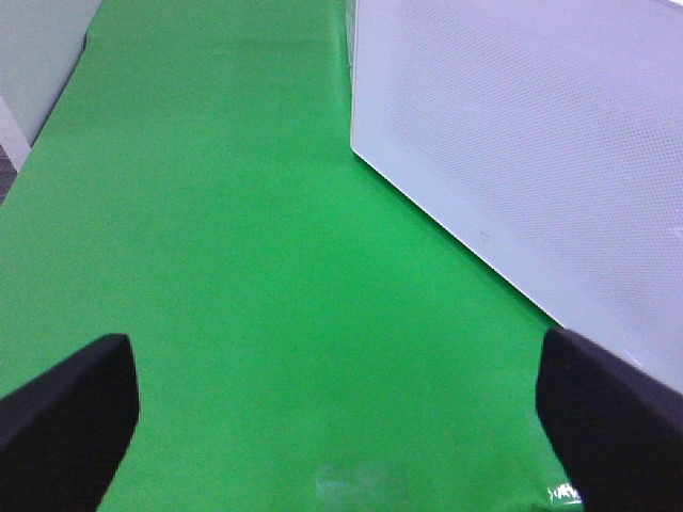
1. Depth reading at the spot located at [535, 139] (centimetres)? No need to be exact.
35
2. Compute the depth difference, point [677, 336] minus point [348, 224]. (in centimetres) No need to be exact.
-17
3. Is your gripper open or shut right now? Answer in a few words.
Open, fingers wide apart
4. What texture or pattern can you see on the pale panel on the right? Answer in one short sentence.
It is covered with a fine, regular pattern of tiny dots.
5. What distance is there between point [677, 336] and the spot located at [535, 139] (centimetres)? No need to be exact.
15
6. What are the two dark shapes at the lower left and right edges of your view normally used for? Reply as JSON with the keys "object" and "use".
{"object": "gripper fingers", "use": "grasping and holding things"}
